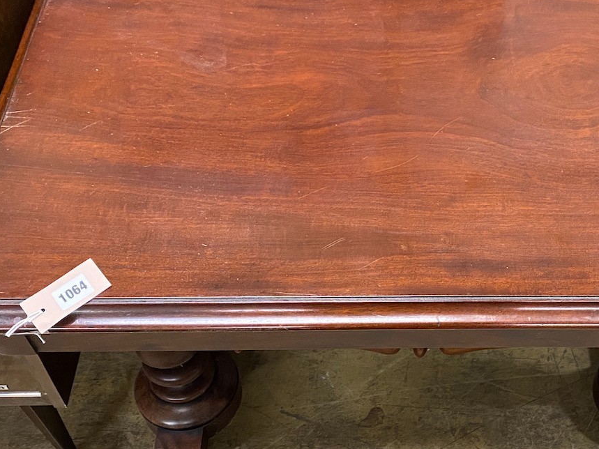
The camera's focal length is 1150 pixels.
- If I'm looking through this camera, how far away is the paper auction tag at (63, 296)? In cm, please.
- The z-distance from the camera to the paper auction tag at (63, 296) is 103.5 cm.
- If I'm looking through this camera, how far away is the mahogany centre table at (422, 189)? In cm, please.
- The z-distance from the camera to the mahogany centre table at (422, 189) is 113.2 cm.
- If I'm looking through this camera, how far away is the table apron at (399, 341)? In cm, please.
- The z-distance from the camera to the table apron at (399, 341) is 110.7 cm.
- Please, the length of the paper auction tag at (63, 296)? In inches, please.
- The real-world length of the paper auction tag at (63, 296) comes to approximately 4.0 in.
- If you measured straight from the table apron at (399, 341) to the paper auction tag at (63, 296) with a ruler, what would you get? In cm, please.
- The distance separating the table apron at (399, 341) and the paper auction tag at (63, 296) is roughly 31.1 cm.
